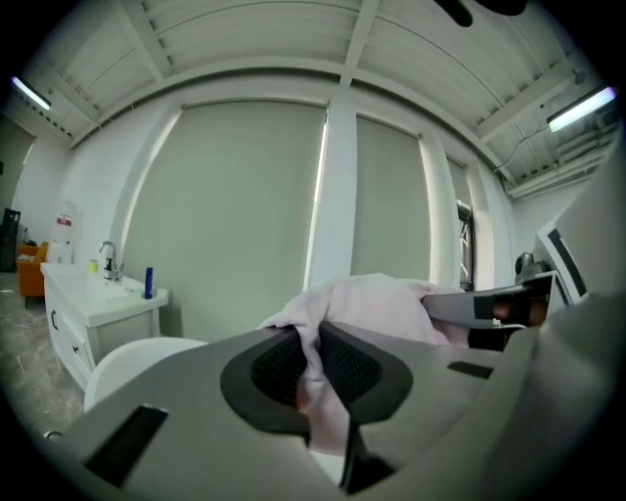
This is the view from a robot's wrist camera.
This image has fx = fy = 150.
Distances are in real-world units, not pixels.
How long would a straight line from the point at column 416, row 163 to the point at column 203, row 172 be?

~182.4 cm

From the camera, how far is the point at column 344, row 335?

~7.8 cm

What is the distance between the point at column 253, row 165 and the point at column 215, row 254, measured point to point?

~66.7 cm

